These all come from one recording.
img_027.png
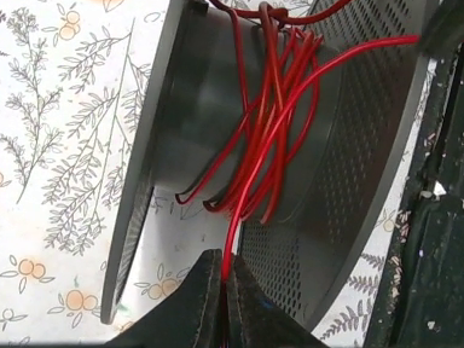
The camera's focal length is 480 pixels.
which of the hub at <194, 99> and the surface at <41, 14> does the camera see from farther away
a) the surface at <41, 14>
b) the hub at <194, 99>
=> a
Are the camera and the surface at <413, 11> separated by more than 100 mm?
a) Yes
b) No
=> a
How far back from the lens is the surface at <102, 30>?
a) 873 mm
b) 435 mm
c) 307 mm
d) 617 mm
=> c
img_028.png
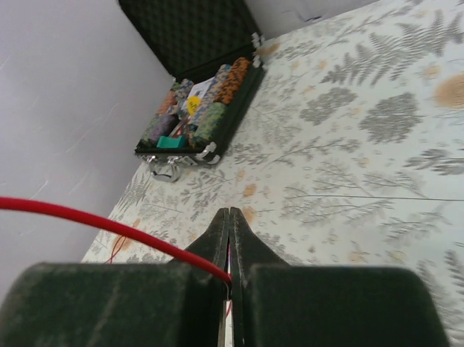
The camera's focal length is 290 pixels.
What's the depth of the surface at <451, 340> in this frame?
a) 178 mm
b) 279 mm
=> a
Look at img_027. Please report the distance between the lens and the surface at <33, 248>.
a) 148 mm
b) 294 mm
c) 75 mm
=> b
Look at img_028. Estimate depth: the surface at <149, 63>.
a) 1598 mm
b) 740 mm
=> b
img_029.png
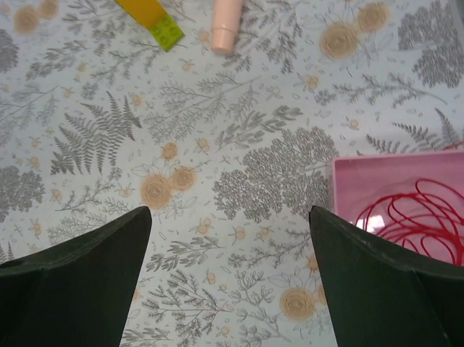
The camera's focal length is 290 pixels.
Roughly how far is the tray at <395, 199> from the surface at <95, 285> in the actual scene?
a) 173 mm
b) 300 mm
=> b
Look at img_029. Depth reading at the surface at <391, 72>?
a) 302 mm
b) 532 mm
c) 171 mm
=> a
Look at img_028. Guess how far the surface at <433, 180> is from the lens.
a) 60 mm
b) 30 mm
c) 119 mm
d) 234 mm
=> d
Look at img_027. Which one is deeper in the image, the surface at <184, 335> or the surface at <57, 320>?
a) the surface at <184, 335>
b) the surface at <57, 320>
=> b
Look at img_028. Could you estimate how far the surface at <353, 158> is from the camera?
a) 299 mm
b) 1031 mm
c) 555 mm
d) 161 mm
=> a
